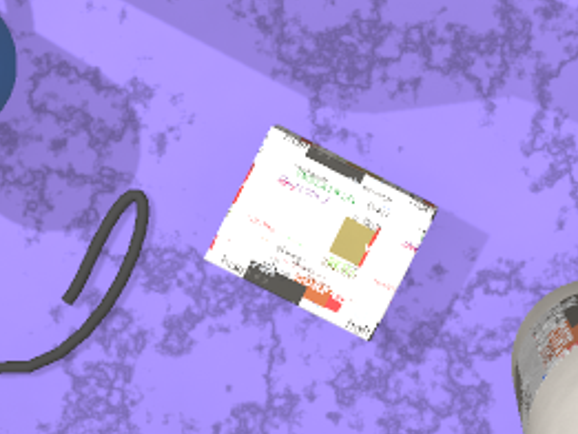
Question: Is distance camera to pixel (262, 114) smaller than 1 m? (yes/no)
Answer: Yes.

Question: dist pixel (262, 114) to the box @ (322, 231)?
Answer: 0.071 m.

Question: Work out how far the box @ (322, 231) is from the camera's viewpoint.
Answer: 0.717 m.

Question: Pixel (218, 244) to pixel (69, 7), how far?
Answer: 0.140 m.

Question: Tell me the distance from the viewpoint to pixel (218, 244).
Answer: 0.723 m.

